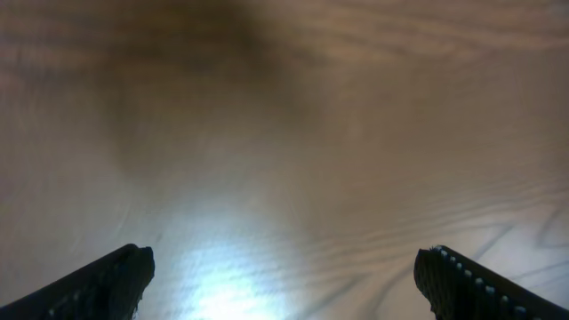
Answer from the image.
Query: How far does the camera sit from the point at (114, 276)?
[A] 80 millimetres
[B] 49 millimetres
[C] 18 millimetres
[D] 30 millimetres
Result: [A]
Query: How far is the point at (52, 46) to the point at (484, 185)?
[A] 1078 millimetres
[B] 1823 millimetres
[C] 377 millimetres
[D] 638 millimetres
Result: [C]
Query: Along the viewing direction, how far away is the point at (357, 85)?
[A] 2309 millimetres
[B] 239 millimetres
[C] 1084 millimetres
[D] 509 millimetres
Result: [B]
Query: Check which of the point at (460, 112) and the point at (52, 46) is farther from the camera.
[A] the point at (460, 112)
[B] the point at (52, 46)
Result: [A]
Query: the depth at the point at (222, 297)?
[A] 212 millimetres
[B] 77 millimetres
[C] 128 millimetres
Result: [A]
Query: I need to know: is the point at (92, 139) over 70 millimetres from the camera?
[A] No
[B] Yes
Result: [B]
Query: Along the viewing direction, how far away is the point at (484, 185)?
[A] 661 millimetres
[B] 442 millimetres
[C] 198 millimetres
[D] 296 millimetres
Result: [D]
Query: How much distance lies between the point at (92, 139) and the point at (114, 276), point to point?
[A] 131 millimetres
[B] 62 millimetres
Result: [A]
